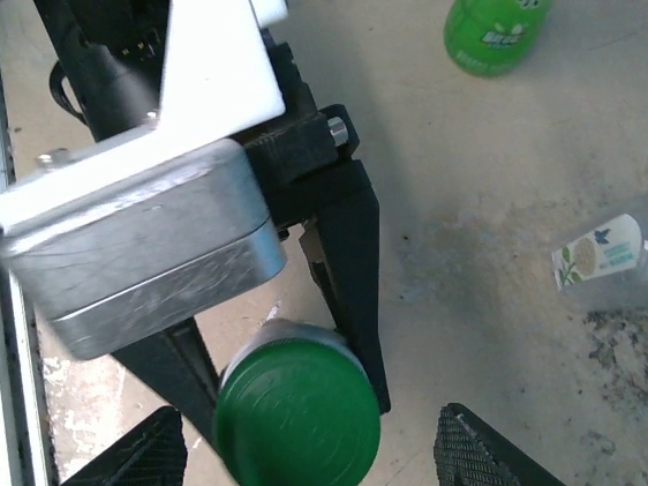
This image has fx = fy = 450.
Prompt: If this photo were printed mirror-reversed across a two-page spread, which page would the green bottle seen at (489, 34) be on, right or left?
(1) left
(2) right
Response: 1

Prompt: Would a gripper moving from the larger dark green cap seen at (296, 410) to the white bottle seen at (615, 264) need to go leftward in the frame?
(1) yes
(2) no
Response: 2

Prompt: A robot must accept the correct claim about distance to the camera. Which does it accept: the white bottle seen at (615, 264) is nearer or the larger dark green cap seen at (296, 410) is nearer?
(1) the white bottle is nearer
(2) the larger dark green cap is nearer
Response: 2

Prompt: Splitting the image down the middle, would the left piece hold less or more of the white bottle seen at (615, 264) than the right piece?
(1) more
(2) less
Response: 2

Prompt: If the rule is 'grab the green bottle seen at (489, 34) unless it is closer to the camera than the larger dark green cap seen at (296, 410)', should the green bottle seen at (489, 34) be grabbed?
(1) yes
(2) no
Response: 1

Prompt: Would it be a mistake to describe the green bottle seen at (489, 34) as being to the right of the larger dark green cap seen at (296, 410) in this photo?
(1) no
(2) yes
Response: 1

